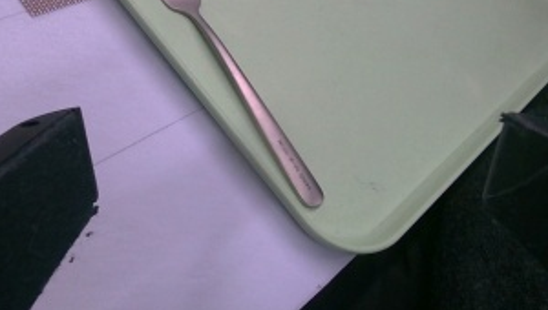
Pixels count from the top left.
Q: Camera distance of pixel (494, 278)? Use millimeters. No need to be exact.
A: 232
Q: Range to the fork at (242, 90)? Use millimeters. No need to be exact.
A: 213
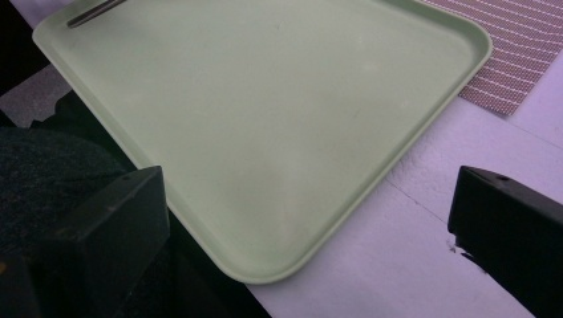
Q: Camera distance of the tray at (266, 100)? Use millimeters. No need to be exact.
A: 235
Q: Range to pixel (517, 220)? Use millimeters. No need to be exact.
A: 70
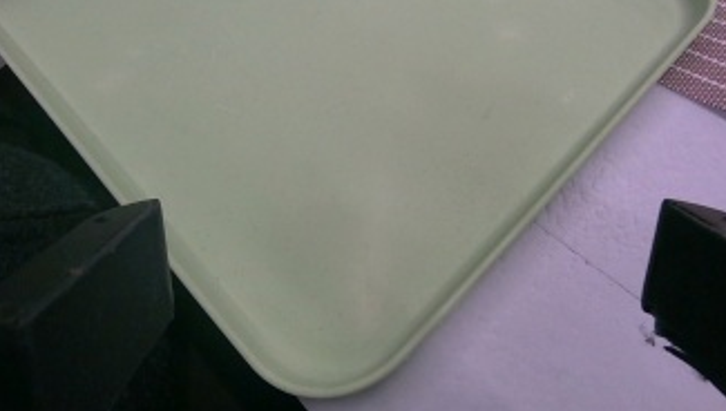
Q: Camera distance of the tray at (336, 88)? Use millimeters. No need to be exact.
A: 232
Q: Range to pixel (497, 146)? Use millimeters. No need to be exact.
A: 207
